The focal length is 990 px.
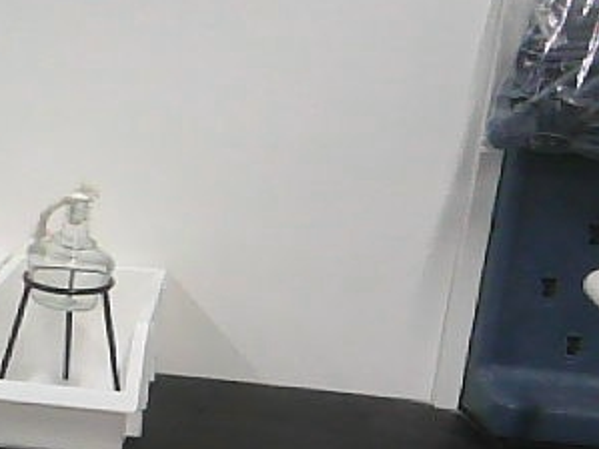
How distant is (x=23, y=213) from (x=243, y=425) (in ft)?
1.00

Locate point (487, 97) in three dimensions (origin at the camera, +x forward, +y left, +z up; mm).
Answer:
(969, -176, 119)

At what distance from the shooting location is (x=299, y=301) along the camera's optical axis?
1006 millimetres

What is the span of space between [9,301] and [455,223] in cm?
43.7

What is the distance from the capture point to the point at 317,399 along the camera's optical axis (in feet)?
3.27

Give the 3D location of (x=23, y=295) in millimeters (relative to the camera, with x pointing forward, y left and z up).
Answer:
(843, 240, -62)

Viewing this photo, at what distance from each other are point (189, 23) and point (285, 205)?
0.646 ft

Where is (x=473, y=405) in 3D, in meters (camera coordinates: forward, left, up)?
(0.985, -0.171, -0.179)

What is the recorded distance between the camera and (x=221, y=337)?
1011 mm

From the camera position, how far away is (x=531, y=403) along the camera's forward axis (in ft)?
3.03

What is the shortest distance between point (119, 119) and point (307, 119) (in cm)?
18.2

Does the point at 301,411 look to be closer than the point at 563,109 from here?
No

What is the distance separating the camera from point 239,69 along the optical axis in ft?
3.12

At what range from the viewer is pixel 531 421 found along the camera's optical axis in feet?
3.01

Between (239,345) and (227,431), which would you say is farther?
(239,345)

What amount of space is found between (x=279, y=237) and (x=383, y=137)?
0.459 ft

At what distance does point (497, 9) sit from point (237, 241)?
326mm

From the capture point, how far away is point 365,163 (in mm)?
979

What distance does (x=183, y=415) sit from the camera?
36.07 inches

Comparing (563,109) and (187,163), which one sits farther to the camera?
(187,163)

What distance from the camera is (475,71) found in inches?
38.02
